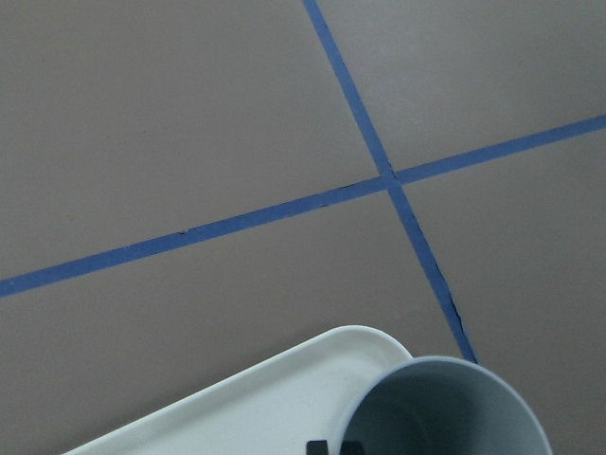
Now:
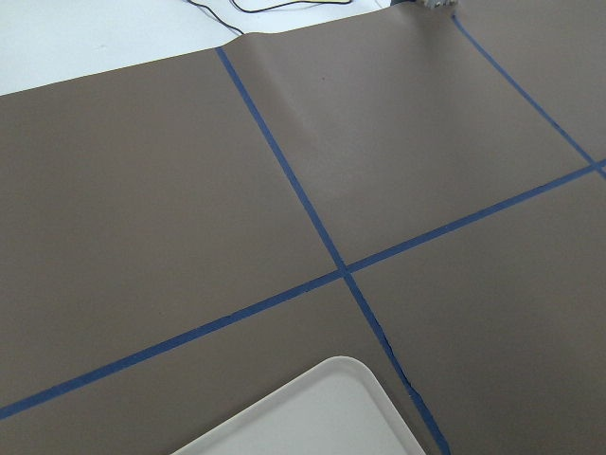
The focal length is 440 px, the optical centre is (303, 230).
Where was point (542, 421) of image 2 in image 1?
out of view
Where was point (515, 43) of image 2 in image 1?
out of view
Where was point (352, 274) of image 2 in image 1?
[403, 186]
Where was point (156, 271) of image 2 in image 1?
[74, 147]
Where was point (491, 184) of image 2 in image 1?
out of view
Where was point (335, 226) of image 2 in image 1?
[383, 105]
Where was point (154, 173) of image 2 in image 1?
out of view
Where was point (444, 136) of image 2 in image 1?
out of view
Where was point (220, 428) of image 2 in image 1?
[132, 428]
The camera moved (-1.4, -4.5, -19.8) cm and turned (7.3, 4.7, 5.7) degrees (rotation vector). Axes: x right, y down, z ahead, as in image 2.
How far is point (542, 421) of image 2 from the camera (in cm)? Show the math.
In image 1: out of view, so can't triangulate
Depth ≈ 42.6 cm
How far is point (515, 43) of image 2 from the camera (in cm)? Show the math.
In image 1: out of view, so can't triangulate
Depth ≈ 72.8 cm
